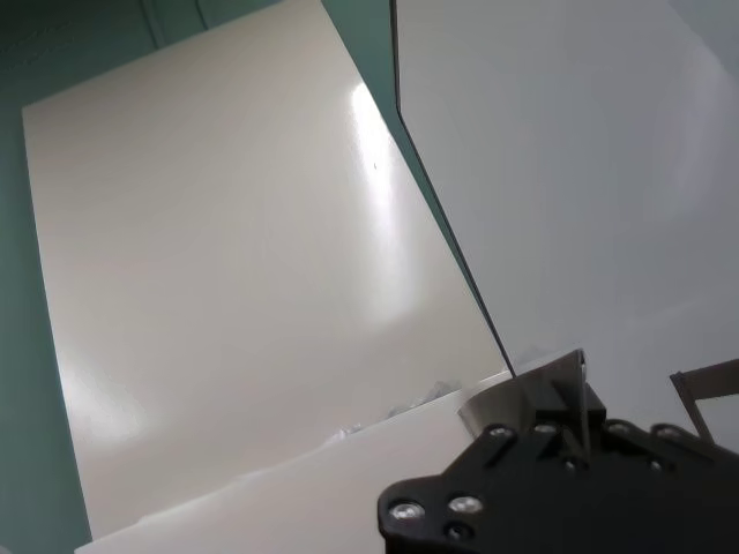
1. The surface at column 352, row 64: more than 0.9 m from the lens or not?
yep
2. depth from camera for the surface at column 229, row 224
The surface at column 229, row 224 sits about 1.48 m away.
3. how far is the surface at column 189, row 424 from the surface at column 185, row 491 in real life
It's about 0.12 m.
4. Which one's further back, the surface at column 519, row 279 or the surface at column 23, row 447?
The farther one is the surface at column 23, row 447.
5. Can you estimate how far the surface at column 519, row 279 is from the surface at column 229, row 224?
Straight line: 0.86 m.
6. What's the range from the camera to the surface at column 189, row 424?
1.31 m from the camera.
7. Between the surface at column 352, row 64 and the surface at column 116, row 105, what's the distance?
Straight line: 0.58 m.
8. Can you tell me which is farther away, the surface at column 185, row 491 or the surface at column 116, row 105?
That would be the surface at column 116, row 105.
